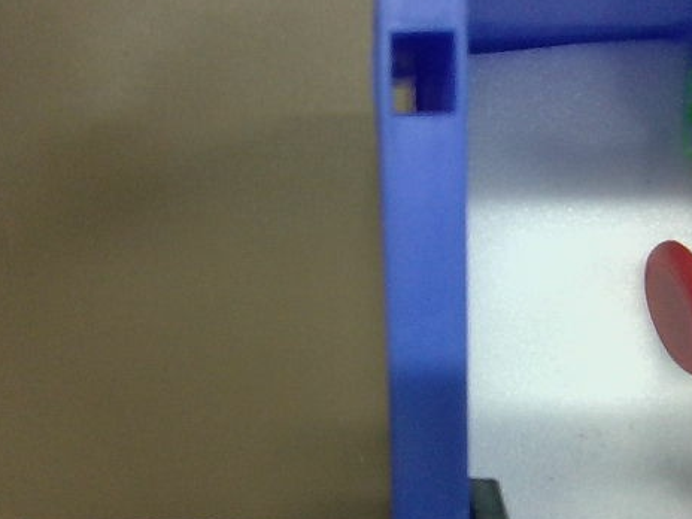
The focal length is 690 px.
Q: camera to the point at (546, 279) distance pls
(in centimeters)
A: That's 21.4 cm.
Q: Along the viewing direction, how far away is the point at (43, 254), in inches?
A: Looks like 11.1 in.
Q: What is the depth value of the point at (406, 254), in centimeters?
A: 8.7 cm.
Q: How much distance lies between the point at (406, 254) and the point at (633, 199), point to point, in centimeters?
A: roughly 14.6 cm
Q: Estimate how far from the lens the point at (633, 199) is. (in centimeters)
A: The depth is 20.7 cm.
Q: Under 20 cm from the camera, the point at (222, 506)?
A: No
